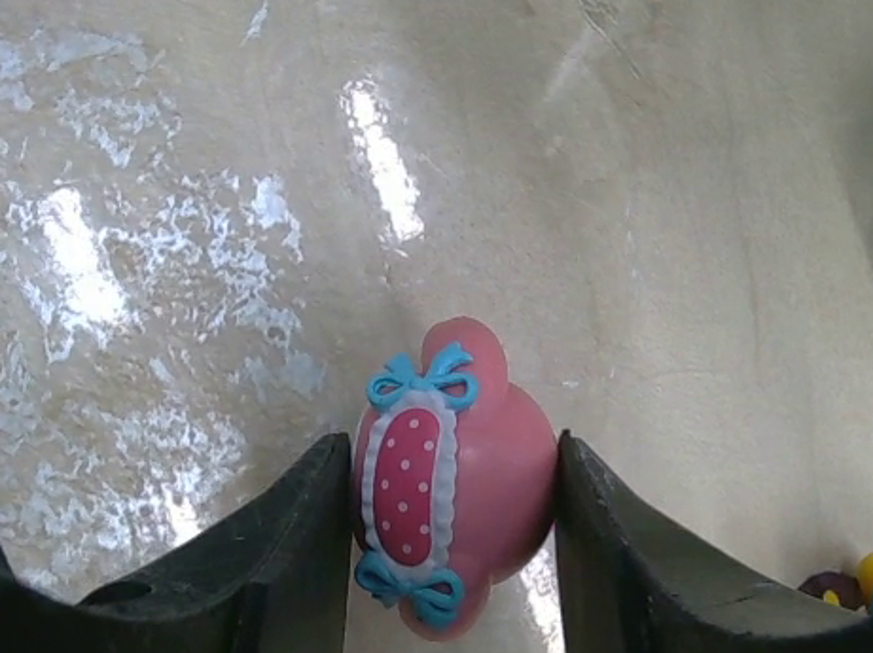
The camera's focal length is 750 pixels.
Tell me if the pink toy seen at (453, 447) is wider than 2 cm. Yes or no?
yes
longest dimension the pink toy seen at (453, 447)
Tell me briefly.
Approximately 5.4 cm.
